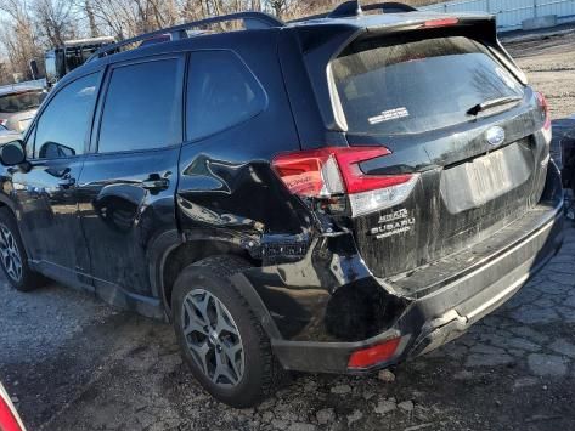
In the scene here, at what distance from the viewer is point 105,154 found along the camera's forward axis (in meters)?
3.77

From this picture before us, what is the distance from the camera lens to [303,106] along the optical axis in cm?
263

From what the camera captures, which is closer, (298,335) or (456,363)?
(298,335)

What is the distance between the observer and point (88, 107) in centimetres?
405

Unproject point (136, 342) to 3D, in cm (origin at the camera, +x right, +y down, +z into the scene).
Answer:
(-102, 86, 424)

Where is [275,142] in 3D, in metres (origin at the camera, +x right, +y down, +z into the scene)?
(-0.05, -0.31, 2.68)

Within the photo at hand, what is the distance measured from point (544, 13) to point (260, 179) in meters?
33.5

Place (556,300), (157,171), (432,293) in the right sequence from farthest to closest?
(556,300), (157,171), (432,293)

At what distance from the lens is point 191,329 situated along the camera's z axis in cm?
328

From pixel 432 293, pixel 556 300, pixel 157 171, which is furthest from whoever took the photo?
pixel 556 300

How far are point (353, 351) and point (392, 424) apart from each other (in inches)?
23.6

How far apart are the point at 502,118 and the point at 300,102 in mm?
1084

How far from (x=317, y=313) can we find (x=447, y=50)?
1507 millimetres

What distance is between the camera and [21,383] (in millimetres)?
3914

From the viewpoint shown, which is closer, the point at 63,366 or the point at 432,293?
the point at 432,293

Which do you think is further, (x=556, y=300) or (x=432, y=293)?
(x=556, y=300)

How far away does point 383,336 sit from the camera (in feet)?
8.35

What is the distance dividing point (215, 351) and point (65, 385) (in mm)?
1205

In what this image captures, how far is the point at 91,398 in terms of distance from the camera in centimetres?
359

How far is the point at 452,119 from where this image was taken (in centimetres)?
287

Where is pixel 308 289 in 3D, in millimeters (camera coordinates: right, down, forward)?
(86, 309, 2609)

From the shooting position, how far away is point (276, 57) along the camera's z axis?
9.12ft

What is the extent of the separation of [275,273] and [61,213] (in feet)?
7.11
